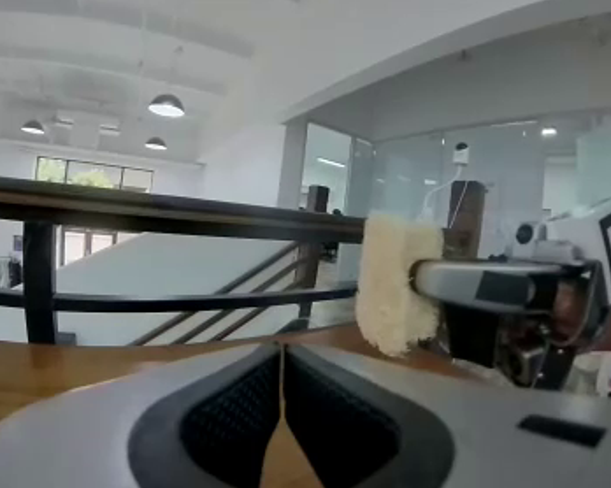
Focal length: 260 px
What's the distance from my viewpoint to the surface at (122,7) (feet)? Leave out the unit. Answer: 7.9
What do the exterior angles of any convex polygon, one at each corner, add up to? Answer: They always add up to 360 degrees.
Determine whether the dark tubular railing @ (34,202) is positioned farther from the camera than the surface at (251,218). Return a boolean. Answer: false
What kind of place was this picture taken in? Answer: It is a bright indoor space with white walls, glass partitions and hanging lamps, seen from beside a railing.
Of the two, the surface at (93,32) and the surface at (232,99), which one is farther back? Answer: surface at (232,99)
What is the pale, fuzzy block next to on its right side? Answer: A robotic gripper or arm
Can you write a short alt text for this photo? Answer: A robot arm holds a cream-colored sponge near a dark railing, seen from above another gripper's black fingers.
